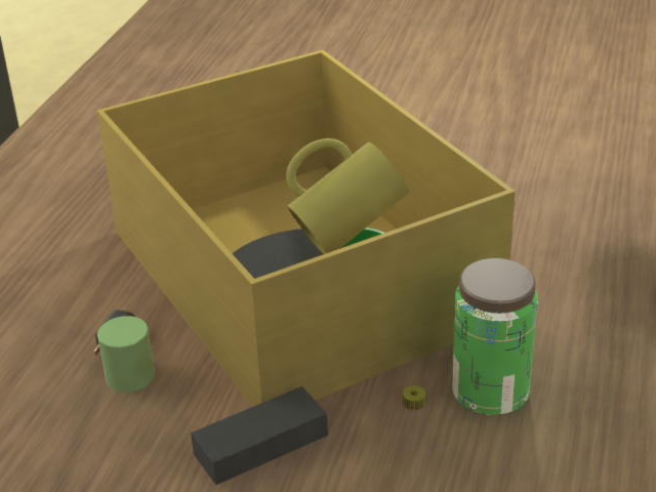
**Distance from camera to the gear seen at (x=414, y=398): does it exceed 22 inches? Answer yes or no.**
yes

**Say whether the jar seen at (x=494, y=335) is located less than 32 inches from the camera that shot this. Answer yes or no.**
no

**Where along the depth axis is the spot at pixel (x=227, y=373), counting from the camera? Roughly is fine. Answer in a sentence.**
The estimated depth of the spot at pixel (x=227, y=373) from the camera is 48 inches.

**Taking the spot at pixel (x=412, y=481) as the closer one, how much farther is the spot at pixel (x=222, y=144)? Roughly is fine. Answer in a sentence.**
Relative to the camera, the spot at pixel (x=222, y=144) is deeper than the spot at pixel (x=412, y=481) by 15 inches.

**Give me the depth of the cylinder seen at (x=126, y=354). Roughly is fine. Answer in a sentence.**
Looking through the camera, the cylinder seen at (x=126, y=354) is about 47 inches away.

